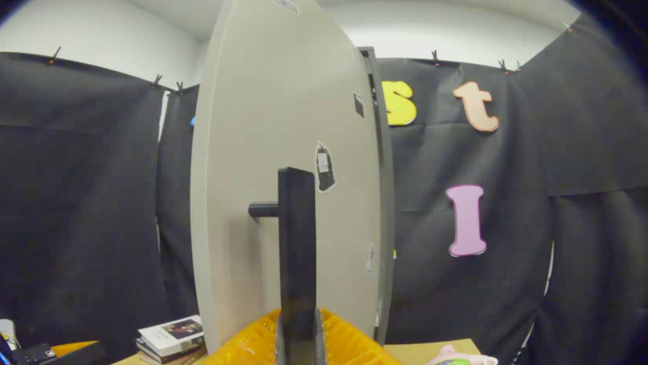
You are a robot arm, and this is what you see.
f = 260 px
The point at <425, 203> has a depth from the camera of 0.968 m.
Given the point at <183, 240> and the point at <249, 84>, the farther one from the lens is the point at <183, 240>.
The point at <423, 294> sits 0.900 m from the camera.
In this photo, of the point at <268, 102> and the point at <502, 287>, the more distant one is the point at <502, 287>.
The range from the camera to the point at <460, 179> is 0.941 m.
